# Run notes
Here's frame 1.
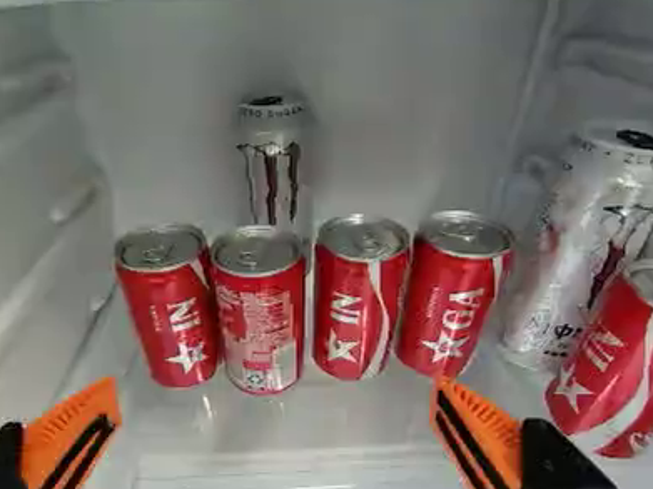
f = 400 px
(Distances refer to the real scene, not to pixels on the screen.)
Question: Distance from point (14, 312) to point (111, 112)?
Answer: 19.4cm

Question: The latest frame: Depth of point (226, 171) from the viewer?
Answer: 36.7cm

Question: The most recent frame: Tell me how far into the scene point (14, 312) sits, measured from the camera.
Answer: 21.1cm

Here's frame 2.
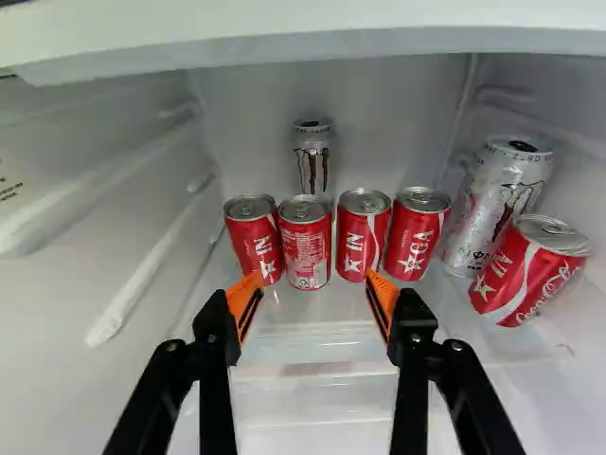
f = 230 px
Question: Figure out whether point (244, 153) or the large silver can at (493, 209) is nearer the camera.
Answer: the large silver can at (493, 209)

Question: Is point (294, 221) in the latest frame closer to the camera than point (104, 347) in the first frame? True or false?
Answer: true

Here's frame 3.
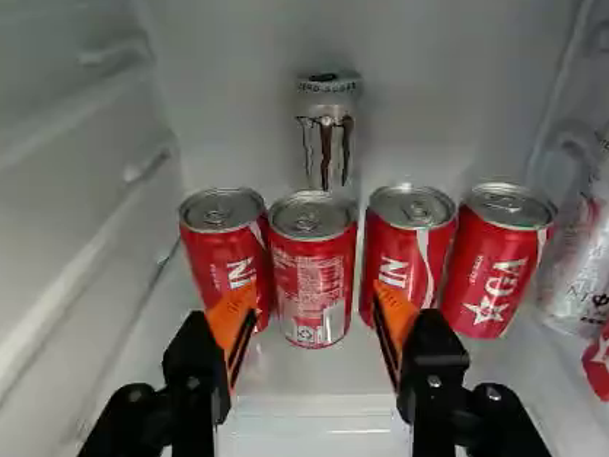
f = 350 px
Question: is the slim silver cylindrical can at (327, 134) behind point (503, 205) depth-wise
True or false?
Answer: true

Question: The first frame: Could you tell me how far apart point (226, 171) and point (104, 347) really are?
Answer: 19.3cm

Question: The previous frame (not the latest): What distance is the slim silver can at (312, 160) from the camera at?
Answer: 29.8cm

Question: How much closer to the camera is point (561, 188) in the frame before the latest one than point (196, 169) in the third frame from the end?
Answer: 15.5cm

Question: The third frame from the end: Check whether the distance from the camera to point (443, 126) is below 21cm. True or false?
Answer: false

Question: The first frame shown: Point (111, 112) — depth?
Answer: 33.2cm

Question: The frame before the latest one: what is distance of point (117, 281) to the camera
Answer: 17.9cm

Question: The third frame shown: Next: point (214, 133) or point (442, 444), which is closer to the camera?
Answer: point (442, 444)

